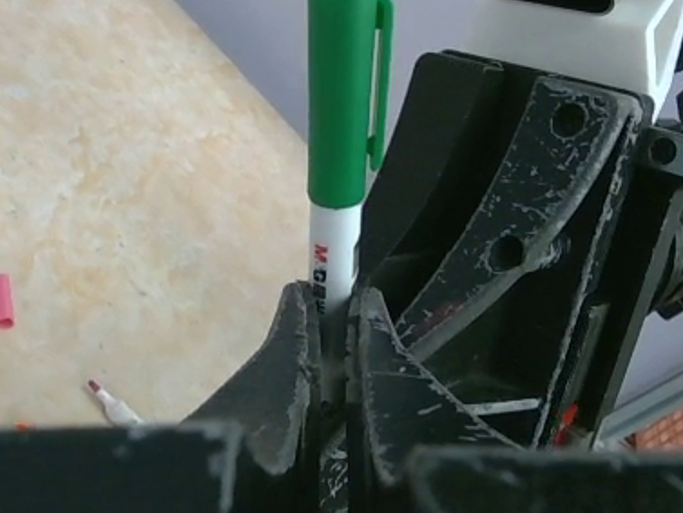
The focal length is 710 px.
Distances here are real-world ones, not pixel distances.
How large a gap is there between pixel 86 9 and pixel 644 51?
593 millimetres

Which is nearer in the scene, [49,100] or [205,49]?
[49,100]

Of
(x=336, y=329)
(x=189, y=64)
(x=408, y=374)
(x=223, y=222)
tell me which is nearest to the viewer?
(x=408, y=374)

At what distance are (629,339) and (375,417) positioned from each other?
0.121m

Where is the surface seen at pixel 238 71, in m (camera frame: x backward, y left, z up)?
(-0.783, 0.116, 0.208)

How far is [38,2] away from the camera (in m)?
0.594

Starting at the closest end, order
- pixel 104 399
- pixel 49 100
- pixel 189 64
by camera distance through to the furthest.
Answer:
pixel 104 399, pixel 49 100, pixel 189 64

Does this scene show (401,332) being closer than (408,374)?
No

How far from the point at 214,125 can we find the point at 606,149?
0.569 meters

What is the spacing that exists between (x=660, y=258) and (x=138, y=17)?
642mm

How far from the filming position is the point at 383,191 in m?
0.178

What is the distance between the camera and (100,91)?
58.5 cm

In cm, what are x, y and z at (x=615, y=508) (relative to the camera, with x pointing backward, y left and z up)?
(-3.3, -1.3, -1.2)

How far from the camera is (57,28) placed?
593 millimetres

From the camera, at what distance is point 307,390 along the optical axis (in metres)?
0.092

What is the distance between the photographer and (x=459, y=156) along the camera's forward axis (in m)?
0.175

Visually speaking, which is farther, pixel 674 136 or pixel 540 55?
pixel 540 55

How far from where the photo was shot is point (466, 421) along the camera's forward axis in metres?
0.081

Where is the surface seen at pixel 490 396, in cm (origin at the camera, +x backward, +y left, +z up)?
(-17.5, -3.6, -3.4)

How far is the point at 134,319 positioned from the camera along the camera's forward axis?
18.48 inches

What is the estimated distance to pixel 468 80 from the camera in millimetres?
173

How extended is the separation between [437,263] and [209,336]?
35.4 centimetres

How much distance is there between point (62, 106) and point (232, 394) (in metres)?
0.512
